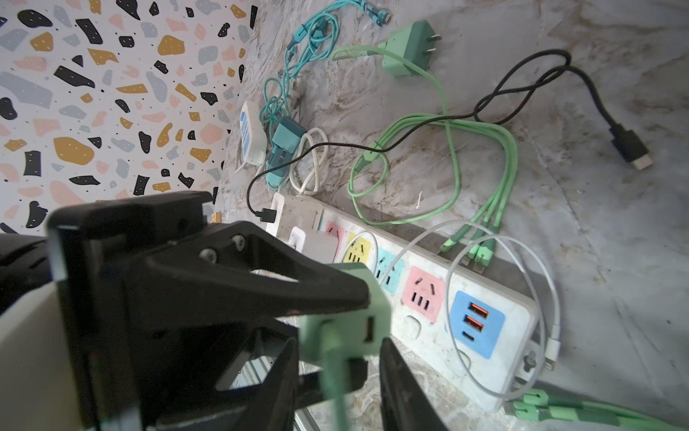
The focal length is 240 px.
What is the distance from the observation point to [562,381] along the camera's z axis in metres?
0.165

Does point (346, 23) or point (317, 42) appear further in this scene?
point (317, 42)

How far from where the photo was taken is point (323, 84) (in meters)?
0.397

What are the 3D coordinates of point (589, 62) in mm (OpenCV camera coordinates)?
(180, -101, 173)

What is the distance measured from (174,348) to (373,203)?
24.0cm

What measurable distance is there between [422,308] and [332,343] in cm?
14.8

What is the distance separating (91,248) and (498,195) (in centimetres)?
24.2

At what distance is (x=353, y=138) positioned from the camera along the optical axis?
333mm

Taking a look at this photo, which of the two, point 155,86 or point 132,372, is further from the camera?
point 155,86

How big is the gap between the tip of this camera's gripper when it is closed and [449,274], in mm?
134

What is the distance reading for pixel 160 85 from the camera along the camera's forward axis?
0.616m

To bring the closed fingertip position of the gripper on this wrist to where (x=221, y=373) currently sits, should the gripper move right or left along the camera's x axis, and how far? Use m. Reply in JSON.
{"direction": "left", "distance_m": 0.050}

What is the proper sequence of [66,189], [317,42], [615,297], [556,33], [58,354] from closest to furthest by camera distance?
[58,354] < [615,297] < [556,33] < [317,42] < [66,189]

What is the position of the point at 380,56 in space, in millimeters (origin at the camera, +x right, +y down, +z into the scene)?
(55, -192, 315)

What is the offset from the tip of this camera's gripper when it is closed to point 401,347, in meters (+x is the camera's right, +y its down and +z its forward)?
(0.064, 0.079, 0.156)

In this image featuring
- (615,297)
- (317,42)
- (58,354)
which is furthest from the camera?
(317,42)

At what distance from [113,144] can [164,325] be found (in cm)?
74.9

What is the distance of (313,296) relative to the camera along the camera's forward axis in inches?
3.34

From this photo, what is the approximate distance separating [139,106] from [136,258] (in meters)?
0.734

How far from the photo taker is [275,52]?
1.764ft

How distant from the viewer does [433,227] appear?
23.6cm

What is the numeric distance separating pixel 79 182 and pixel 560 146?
0.884 m

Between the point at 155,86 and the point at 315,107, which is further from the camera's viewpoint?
the point at 155,86

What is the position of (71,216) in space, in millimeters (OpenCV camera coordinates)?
(-82, 1, 74)

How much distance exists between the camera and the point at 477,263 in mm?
206

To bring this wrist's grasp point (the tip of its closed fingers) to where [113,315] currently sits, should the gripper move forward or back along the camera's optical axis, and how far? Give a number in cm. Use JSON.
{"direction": "back", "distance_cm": 2.0}

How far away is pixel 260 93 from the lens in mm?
568
